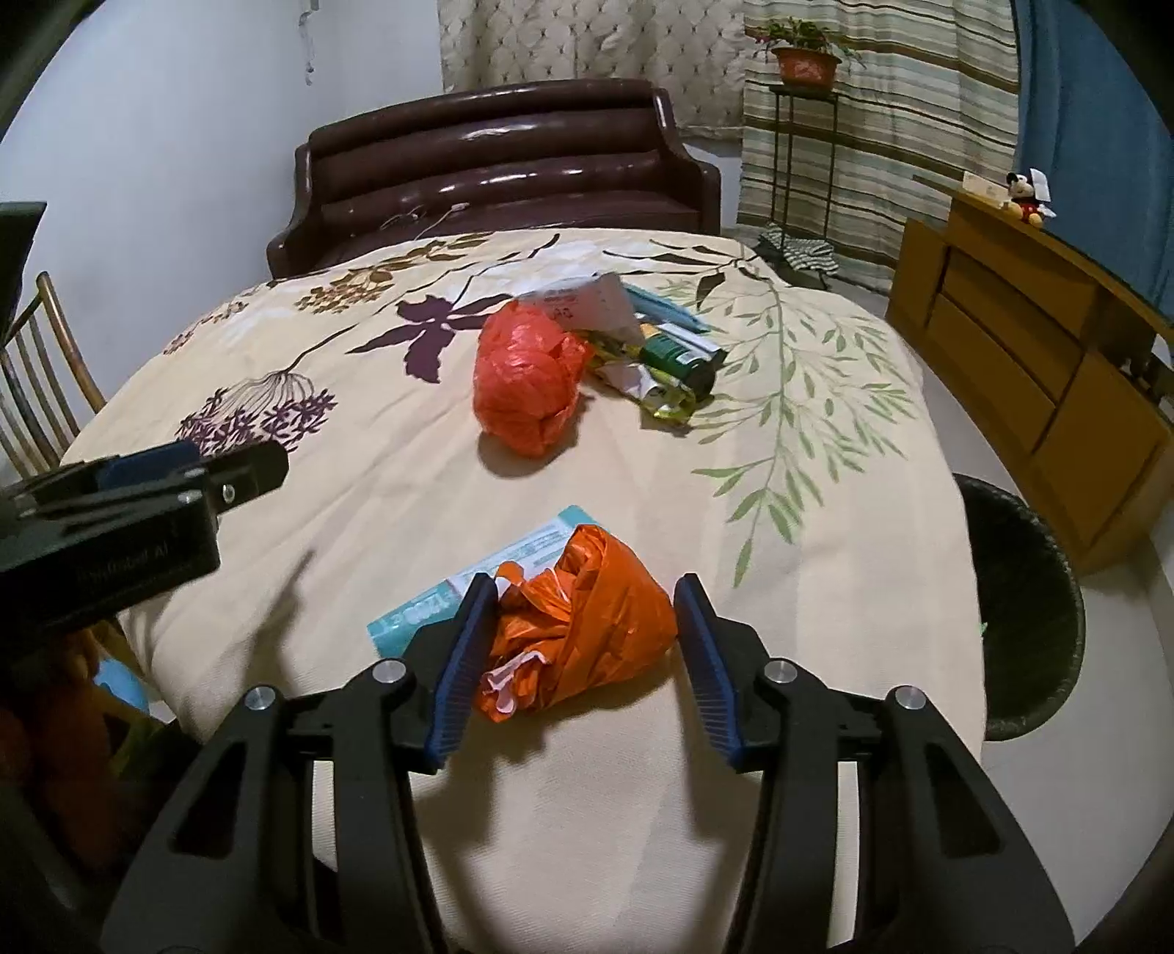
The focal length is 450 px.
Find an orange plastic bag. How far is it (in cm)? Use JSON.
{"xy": [527, 369], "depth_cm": 17.8}
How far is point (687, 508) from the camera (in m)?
0.169
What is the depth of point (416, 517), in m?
0.173
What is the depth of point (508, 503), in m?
0.176
